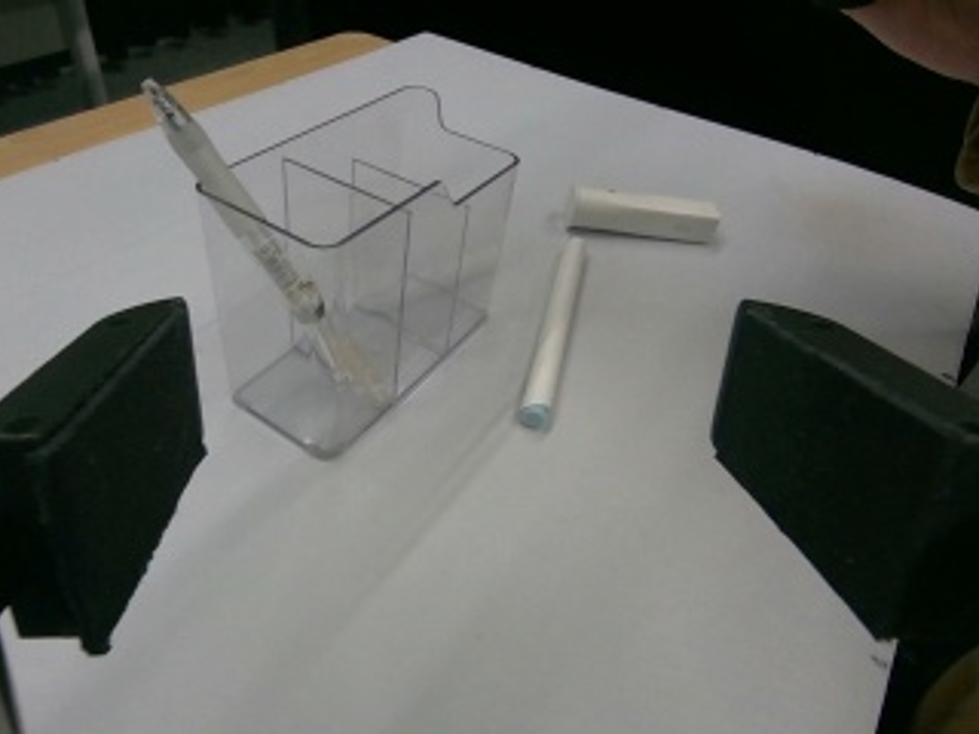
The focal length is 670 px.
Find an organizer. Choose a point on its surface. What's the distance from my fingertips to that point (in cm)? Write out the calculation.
Where the fingertips would meet: at (469, 379), depth ≈ 11.2 cm
Organizer: at (374, 252), depth ≈ 22.0 cm
Ahead = object depth − fingertip depth = 22.0 − 11.2 = 10.8 cm
Right of the fingertips ≈ -2.2 cm
Down from the fingertips ≈ -4.0 cm
Straight-line distance = √(ahead² + right² + down²) = √(10.8² + (-2.2)² + (-4.0)²) = 11.7 cm
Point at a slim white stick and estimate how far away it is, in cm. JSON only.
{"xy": [561, 310], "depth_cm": 33.3}
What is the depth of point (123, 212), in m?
0.39
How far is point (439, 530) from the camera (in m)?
0.25
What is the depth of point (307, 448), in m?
0.27
